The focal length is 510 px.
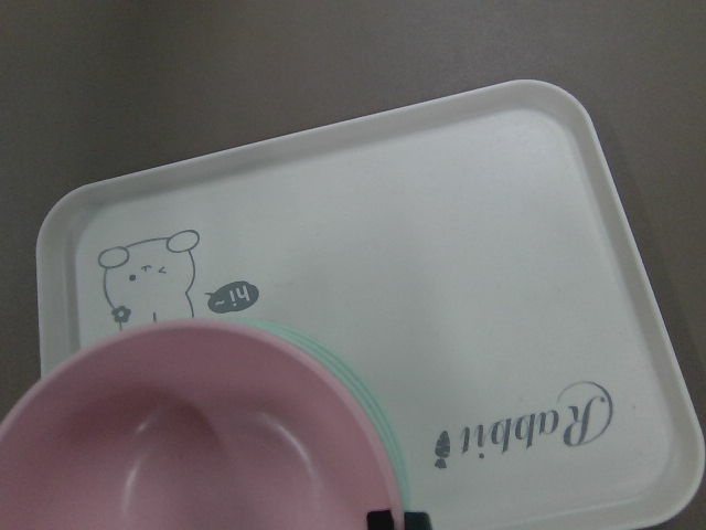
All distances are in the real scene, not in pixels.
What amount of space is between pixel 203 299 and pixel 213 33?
0.167 metres

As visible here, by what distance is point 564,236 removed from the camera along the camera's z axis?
25.9 cm

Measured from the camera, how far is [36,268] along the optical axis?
279mm

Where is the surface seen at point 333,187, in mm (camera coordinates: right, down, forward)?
(-11, -42, 281)

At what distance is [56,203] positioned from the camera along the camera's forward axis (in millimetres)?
300

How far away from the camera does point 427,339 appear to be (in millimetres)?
255

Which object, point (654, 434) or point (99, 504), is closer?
point (99, 504)

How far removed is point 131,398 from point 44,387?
3.2 centimetres

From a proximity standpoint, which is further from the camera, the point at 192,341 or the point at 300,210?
the point at 300,210

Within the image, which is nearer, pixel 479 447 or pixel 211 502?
pixel 211 502

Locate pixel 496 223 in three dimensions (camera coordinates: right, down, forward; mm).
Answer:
(74, -21, 265)

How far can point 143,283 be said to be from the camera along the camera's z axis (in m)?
0.281

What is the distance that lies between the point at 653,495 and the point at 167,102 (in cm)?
32.7

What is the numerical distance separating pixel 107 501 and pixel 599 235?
0.833 ft

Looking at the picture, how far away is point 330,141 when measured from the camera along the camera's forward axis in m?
0.284

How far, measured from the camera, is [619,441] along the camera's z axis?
23.4cm

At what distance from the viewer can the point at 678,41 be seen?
27.9 cm

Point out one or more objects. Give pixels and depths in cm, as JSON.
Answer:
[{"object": "pink bowl", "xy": [199, 442], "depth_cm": 21.7}]
